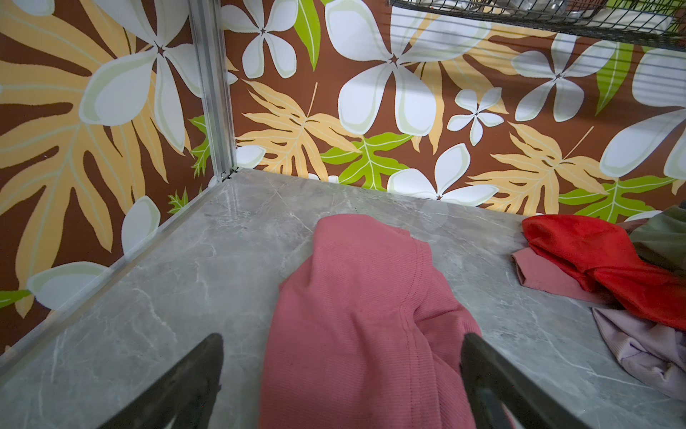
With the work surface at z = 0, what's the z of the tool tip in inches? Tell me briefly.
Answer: The fingertips are 5.2 inches off the work surface.
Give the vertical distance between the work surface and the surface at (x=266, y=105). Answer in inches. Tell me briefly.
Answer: Measured up from the work surface, the surface at (x=266, y=105) is at 4.4 inches.
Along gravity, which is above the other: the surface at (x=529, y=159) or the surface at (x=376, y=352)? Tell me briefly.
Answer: Of the surface at (x=529, y=159) and the surface at (x=376, y=352), the surface at (x=529, y=159) is higher.
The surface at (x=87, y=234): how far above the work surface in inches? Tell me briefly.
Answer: Measured up from the work surface, the surface at (x=87, y=234) is at 0.6 inches.
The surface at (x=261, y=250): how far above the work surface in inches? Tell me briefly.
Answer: Measured up from the work surface, the surface at (x=261, y=250) is at 0.0 inches.
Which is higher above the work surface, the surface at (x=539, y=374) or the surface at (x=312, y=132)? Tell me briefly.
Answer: The one that's higher is the surface at (x=312, y=132).
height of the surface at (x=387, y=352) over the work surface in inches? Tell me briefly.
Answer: Measured up from the work surface, the surface at (x=387, y=352) is at 1.7 inches.
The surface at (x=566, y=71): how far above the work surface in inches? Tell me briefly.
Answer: The surface at (x=566, y=71) is 9.3 inches above the work surface.
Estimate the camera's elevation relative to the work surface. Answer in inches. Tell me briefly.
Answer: The camera is 8.8 inches above the work surface.
